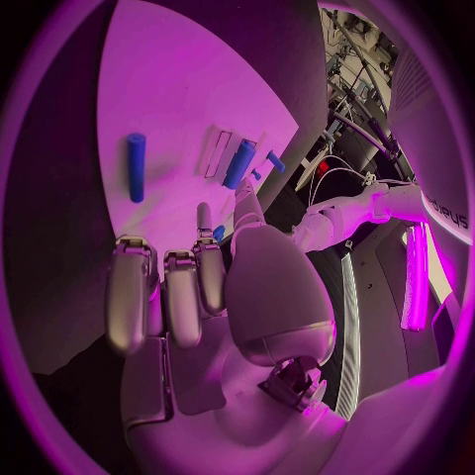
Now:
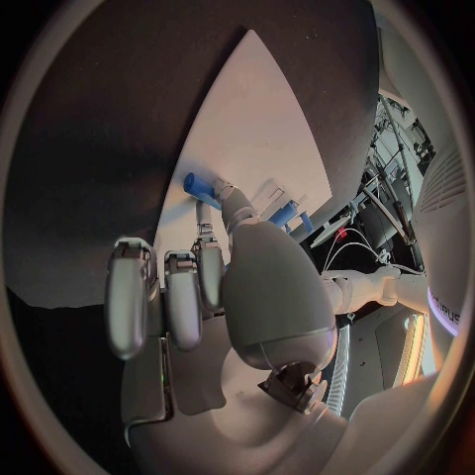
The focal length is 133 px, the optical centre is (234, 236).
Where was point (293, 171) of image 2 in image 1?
[237, 108]
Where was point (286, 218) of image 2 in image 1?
[245, 160]
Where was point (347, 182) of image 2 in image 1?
[312, 109]
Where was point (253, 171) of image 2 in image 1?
[187, 124]
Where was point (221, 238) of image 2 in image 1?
[186, 211]
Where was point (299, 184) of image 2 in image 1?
[251, 121]
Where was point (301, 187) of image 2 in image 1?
[255, 124]
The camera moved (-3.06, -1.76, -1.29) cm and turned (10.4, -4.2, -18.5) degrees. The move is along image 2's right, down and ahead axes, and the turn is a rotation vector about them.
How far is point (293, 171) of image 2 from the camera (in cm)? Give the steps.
In image 1: (237, 108)
Lens distortion: too large to triangulate
Depth: about 15.9 cm
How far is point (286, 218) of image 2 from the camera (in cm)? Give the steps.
In image 1: (245, 160)
Lens distortion: too large to triangulate
Depth: about 19.1 cm
